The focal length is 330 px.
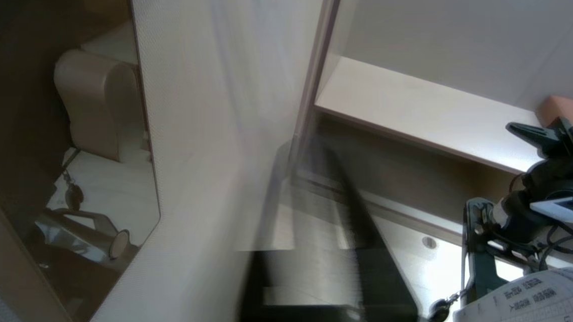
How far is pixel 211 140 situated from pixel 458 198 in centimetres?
135.9

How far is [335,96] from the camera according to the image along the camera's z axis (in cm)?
120.7

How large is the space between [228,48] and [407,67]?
1259mm

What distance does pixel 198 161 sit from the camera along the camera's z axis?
32.9cm

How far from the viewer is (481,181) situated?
152.4cm

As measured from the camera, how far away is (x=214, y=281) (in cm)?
53.1

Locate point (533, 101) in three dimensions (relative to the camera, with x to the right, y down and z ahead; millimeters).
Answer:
(976, -237, 1309)

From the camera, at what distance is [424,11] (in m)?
1.25

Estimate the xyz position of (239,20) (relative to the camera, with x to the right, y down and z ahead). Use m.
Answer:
(-0.050, -0.144, 0.335)

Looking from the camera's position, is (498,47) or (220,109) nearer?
(220,109)

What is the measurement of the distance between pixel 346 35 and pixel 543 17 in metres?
0.67

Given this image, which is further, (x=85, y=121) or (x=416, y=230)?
(x=416, y=230)

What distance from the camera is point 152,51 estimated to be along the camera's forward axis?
7.76 inches

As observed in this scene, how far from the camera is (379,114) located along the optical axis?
3.817 ft

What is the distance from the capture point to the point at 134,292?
0.872ft

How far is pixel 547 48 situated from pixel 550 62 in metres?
0.05

